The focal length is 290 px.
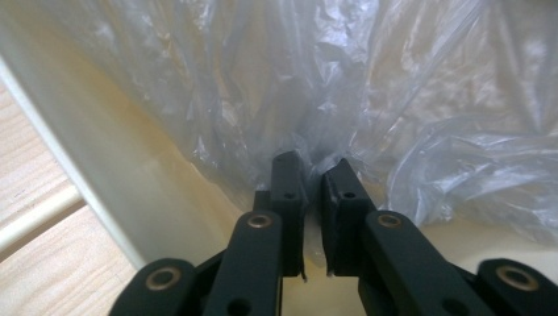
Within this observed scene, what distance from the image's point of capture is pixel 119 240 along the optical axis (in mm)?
176

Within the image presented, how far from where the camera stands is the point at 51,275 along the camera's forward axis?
0.179 metres

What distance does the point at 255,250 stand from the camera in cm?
6.0

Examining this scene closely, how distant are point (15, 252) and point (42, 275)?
0.074 ft

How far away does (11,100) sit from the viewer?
0.187 metres

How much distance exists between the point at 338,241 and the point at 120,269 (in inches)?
6.58

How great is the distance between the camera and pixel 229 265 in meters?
0.056

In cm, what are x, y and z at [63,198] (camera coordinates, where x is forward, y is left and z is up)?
(18.5, 14.1, -2.6)

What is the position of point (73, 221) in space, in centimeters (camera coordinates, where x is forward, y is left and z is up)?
(18.4, 13.4, -4.1)

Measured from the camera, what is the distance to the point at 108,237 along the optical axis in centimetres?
18.6

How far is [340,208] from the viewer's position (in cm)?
7.8

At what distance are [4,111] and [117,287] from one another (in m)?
0.137

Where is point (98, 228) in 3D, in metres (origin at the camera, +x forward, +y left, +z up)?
(0.186, 0.119, -0.046)

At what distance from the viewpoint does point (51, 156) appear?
0.187 meters

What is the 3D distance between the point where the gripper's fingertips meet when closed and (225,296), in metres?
0.069

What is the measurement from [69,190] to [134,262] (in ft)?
0.214

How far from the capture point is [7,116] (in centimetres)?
18.6

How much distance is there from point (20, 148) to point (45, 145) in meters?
0.015
